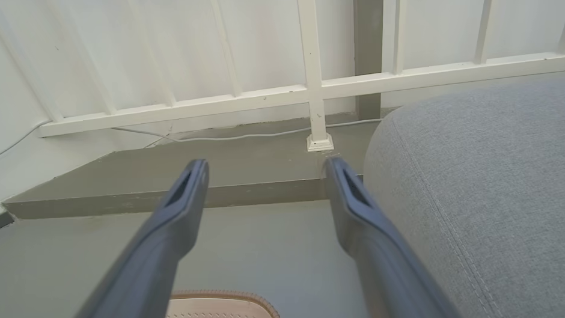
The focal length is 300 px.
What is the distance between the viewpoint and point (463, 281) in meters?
0.251

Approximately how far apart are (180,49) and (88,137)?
42.9 centimetres

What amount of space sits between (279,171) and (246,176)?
8.8 cm

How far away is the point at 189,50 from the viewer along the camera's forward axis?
0.925 m

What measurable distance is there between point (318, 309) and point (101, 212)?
67.1 centimetres

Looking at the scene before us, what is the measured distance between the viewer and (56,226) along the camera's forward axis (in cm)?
82.0

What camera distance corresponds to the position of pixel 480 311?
0.230 metres

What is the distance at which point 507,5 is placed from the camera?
0.796 metres

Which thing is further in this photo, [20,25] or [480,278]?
[20,25]

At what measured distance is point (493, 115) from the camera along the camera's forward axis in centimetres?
36.5

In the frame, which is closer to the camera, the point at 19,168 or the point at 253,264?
the point at 253,264

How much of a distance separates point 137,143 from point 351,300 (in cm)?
84.8

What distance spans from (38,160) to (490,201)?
1118 mm

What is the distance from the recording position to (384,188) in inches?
15.81

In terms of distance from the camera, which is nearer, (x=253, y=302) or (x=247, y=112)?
(x=253, y=302)

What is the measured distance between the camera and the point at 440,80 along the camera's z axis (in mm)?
705

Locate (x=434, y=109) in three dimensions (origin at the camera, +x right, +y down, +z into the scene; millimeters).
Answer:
(206, -67, 417)

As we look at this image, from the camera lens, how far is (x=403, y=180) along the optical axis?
1.199ft

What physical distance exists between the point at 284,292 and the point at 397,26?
61.1 centimetres

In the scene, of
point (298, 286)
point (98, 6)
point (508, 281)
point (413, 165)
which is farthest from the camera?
point (98, 6)

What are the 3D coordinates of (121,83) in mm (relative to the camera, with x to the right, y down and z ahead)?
(-550, -255, 947)

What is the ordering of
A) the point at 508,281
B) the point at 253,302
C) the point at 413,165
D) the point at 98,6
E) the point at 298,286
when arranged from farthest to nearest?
the point at 98,6, the point at 298,286, the point at 253,302, the point at 413,165, the point at 508,281

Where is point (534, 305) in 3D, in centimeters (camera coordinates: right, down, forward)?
(16.9, 9.8, 21.1)
